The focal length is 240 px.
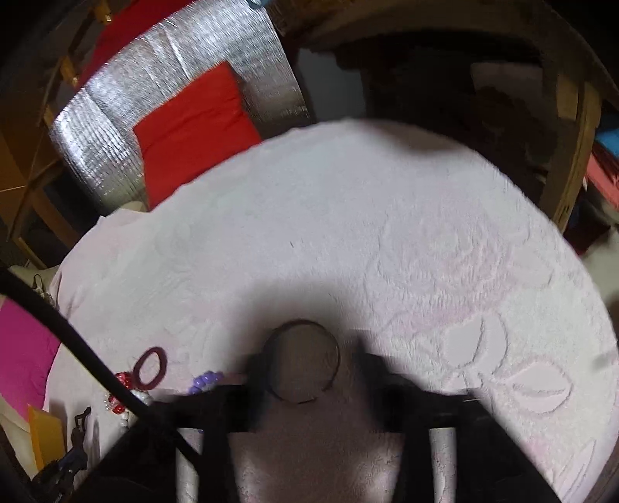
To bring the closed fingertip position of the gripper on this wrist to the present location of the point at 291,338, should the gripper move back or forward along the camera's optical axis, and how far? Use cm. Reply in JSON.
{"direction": "forward", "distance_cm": 4.4}

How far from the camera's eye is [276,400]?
14.7 centimetres

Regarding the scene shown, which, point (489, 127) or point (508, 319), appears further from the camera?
point (489, 127)

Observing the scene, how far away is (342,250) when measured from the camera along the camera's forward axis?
20.7 centimetres

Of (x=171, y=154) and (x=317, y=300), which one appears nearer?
(x=317, y=300)

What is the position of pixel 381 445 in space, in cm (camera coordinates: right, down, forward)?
(4.1, 10.3, 11.0)

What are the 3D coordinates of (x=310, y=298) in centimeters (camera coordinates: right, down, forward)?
(-0.2, 2.1, 18.9)

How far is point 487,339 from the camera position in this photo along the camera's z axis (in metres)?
0.124

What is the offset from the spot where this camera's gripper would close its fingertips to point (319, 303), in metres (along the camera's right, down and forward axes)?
(0.004, -0.012, 0.055)

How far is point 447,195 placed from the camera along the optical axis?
212 mm

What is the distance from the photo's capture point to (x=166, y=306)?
235 mm

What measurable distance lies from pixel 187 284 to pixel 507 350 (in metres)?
0.308

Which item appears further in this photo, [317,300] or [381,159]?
[381,159]

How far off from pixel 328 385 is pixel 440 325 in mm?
85

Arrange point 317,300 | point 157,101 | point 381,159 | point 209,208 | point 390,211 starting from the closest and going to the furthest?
point 317,300 → point 390,211 → point 381,159 → point 209,208 → point 157,101

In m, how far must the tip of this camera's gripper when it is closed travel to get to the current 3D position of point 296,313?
0.058

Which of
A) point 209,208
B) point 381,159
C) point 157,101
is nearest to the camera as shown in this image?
point 381,159

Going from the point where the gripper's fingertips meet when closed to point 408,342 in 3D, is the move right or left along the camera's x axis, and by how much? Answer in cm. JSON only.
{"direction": "right", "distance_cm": 6.2}

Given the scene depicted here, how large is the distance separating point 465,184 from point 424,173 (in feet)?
0.170

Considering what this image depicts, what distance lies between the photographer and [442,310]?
0.485ft

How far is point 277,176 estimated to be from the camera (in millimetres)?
333

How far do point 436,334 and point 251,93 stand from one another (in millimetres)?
878

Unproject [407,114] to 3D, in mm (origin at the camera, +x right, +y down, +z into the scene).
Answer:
(308, -515, 607)

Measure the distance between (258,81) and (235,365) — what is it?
857 mm

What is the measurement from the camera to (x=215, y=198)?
36.5 centimetres

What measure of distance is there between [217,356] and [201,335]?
0.100 ft

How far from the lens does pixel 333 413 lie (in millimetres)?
132
